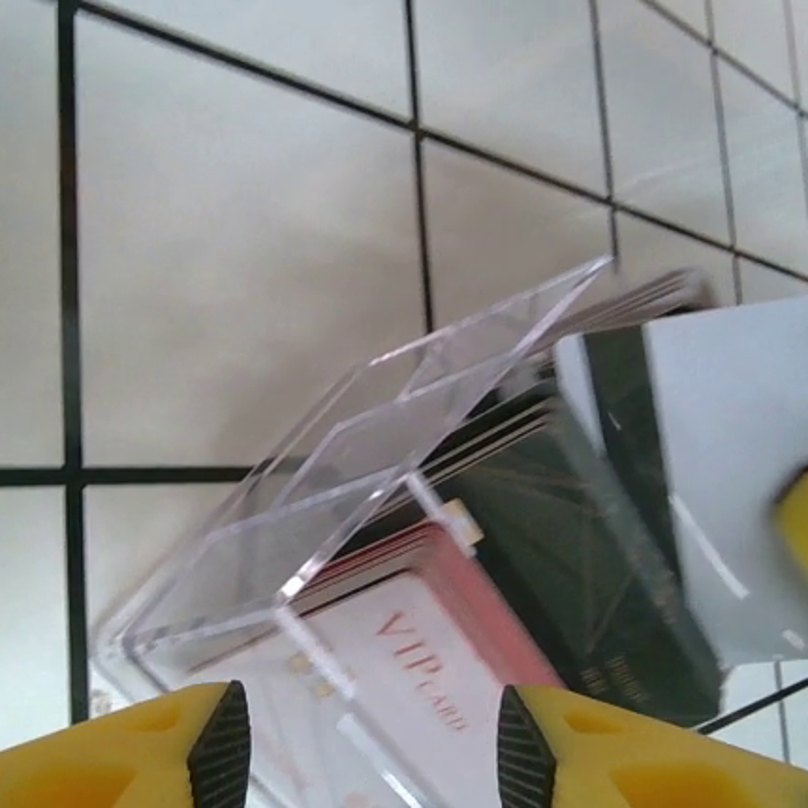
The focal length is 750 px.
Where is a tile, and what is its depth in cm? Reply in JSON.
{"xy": [250, 264], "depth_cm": 17.6}
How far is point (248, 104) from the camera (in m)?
0.18
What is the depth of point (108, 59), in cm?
15.9
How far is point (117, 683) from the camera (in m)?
0.15
